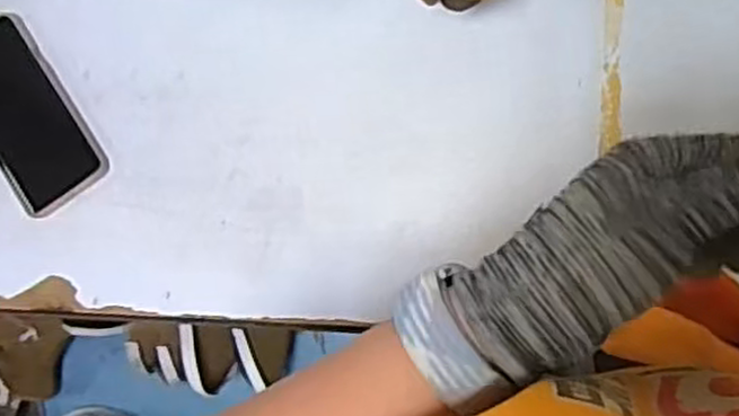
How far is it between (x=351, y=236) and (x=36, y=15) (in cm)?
33.7

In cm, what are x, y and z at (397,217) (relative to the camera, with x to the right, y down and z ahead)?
(2.5, 0.8, 66.9)

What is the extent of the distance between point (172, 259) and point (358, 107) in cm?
19.7

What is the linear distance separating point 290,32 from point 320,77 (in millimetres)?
46

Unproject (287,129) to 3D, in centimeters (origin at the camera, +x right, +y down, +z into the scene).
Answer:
(-6.3, -6.3, 68.6)

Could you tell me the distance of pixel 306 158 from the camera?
26.85 inches

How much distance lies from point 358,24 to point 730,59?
0.294 meters

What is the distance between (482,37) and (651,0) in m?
0.135

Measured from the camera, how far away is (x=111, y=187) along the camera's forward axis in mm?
718

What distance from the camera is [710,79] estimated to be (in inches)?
24.39

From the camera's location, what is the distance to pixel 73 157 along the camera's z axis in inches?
28.53

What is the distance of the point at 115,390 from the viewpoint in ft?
5.376

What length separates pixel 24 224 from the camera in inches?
28.67

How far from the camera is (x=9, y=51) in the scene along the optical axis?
74.8cm

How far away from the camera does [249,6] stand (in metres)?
0.706

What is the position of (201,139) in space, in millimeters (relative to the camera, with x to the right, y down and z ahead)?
(-134, -55, 699)

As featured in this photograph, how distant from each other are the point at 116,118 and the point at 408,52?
0.252 metres

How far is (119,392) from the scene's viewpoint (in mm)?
1639
